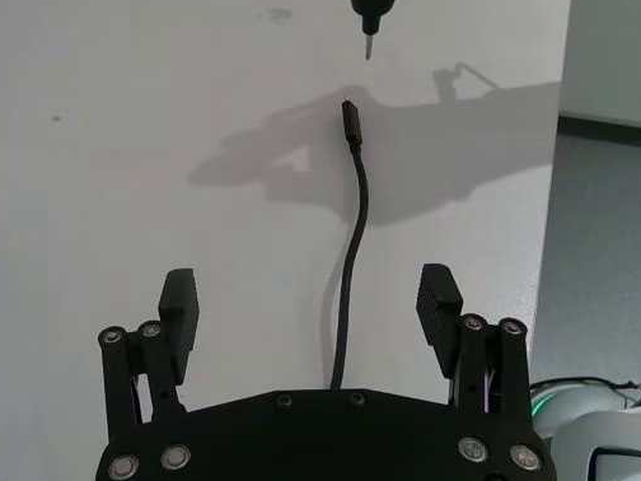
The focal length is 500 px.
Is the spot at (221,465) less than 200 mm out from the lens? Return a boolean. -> True
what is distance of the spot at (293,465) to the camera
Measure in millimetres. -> 104 mm, roughly.
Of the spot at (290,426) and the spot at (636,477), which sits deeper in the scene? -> The spot at (636,477).
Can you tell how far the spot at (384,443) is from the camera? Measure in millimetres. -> Roughly 110 mm.
